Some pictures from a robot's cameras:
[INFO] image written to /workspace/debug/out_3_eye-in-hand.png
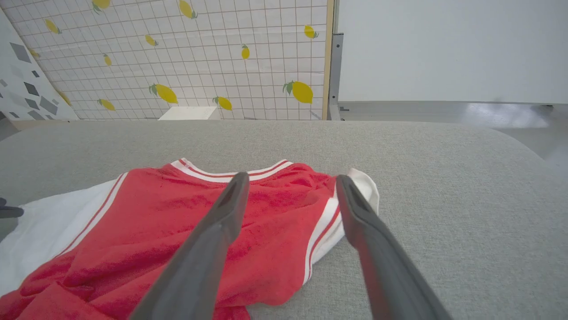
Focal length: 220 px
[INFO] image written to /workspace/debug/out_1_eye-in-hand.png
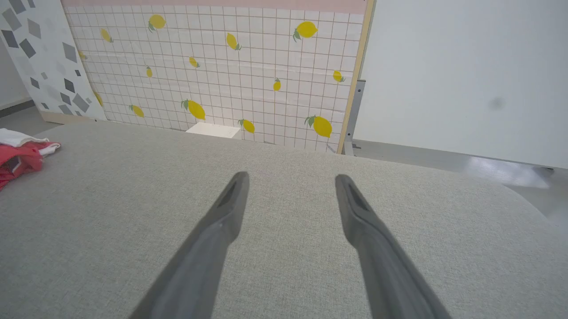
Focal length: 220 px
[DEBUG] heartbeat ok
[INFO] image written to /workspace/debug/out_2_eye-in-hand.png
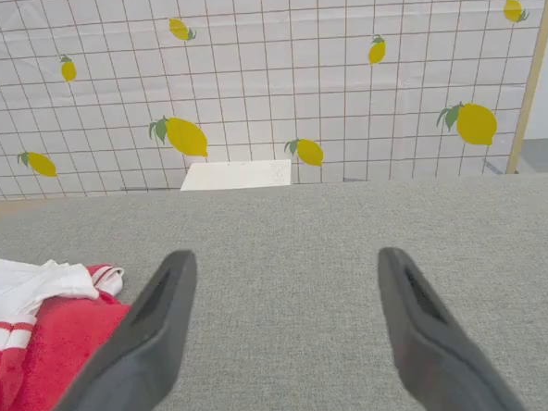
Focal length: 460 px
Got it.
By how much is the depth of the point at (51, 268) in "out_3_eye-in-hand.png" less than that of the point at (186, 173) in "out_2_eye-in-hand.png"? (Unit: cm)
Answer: 82.0 centimeters
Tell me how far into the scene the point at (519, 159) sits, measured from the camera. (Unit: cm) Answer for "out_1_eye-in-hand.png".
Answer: 102.3 centimeters
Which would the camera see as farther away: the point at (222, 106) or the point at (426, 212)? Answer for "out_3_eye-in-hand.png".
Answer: the point at (222, 106)
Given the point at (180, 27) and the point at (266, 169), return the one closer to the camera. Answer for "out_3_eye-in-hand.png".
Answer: the point at (266, 169)
